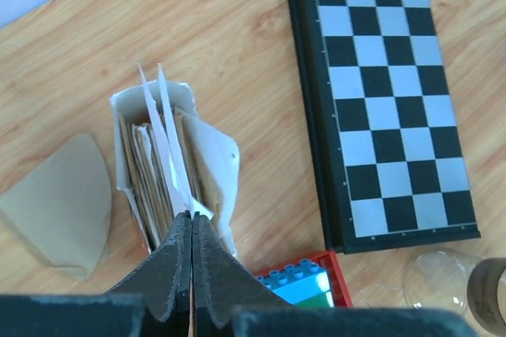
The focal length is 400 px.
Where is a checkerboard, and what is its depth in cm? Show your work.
Location: (384, 135)
Edges: (307, 113), (449, 91)
Apparent size = √((449 − 307)² + (113 − 91)²) = 144 px
Actual size ≈ 16.1 cm
Depth = focal length × actual size / apparent size = 400 × 16.1 / 144 = 44.7 cm
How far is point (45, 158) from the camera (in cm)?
39.1
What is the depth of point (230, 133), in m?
0.429
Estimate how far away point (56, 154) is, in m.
0.392
